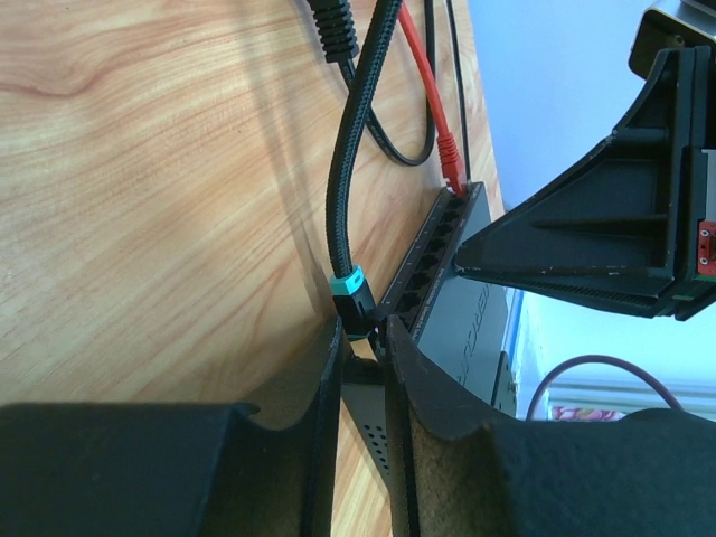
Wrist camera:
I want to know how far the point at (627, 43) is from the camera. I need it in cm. It's 37cm away.
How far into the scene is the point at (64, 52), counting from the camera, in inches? The camera is 3in from the point at (64, 52).
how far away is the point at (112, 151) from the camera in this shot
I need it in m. Roughly 0.09m.
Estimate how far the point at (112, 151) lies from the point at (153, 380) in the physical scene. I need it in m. Looks like 0.05m.
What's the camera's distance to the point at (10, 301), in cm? That's 7cm.
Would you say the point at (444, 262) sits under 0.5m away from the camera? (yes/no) yes
